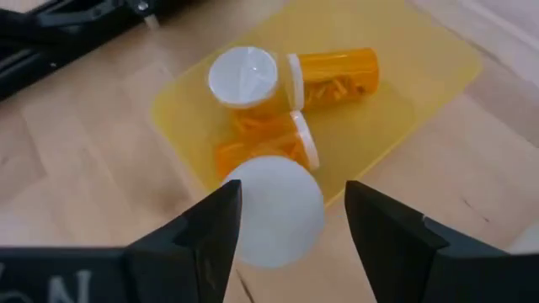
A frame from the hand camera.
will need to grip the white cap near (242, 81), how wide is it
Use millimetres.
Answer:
43
